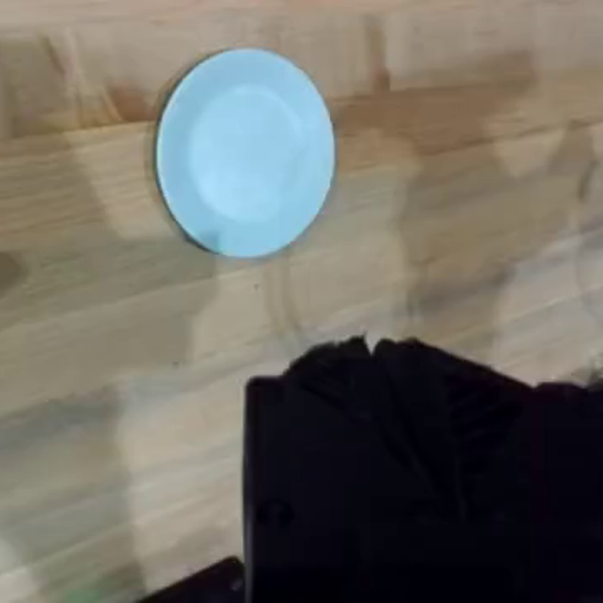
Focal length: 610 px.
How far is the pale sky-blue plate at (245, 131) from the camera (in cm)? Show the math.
Real span: about 11.4 cm
Edge pixels: (245, 49), (245, 257)
Span in the image = 257 - 49 = 208 px
Depth = focal length * real span / span in the image = 610 * 11.4 / 208 = 33.4 cm
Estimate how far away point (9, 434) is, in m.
0.323
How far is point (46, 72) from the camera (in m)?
0.293
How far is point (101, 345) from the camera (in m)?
0.337
